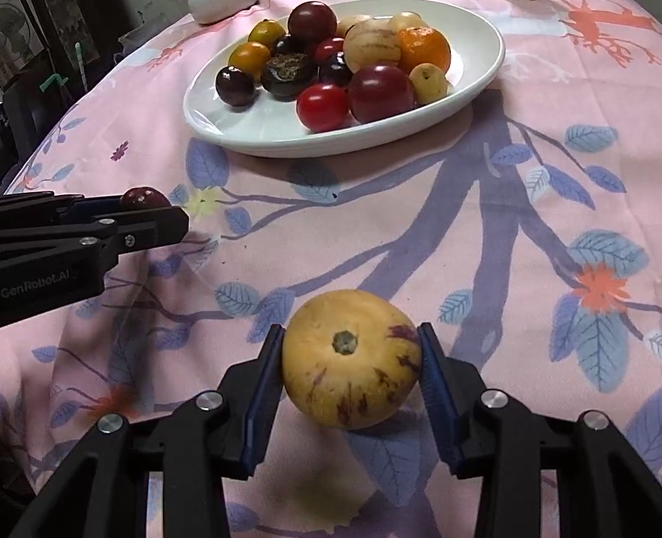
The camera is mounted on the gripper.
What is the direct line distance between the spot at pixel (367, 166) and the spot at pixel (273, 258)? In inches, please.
3.0 inches
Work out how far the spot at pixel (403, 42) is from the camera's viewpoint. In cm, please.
20.1 centimetres
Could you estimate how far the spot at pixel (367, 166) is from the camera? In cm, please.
19.6 centimetres
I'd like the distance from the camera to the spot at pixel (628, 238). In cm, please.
12.5 centimetres
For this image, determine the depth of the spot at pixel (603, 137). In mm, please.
159 millimetres
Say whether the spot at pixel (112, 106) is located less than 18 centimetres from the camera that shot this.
no
